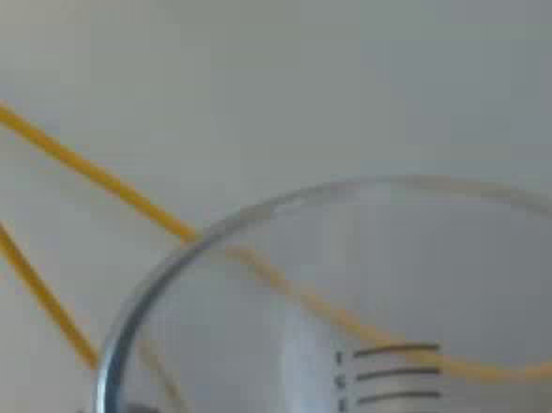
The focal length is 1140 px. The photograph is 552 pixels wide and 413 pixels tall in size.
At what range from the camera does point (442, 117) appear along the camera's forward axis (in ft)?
3.294

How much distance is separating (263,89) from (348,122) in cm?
8.3

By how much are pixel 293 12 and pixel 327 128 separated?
0.103m

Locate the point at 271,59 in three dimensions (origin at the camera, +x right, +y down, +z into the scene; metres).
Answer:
(-0.004, -0.122, 0.948)

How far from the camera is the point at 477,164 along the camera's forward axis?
3.376 feet

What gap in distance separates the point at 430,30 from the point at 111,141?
29.1cm

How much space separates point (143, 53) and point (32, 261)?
0.182 metres

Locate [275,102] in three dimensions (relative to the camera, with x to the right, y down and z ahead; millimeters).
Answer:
(-1, -87, 957)

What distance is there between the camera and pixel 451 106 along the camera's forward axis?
1.004 m

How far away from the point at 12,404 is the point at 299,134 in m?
0.317

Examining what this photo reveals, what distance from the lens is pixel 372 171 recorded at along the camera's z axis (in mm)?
995

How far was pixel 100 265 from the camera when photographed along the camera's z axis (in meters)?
0.912

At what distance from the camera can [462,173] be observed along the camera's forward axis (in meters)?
1.024

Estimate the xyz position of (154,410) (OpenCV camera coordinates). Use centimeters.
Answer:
(-1.0, 1.8, 10.0)

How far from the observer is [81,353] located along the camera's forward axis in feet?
2.972

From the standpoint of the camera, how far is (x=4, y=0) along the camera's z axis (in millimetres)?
855

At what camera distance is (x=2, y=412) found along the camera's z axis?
2.927 feet
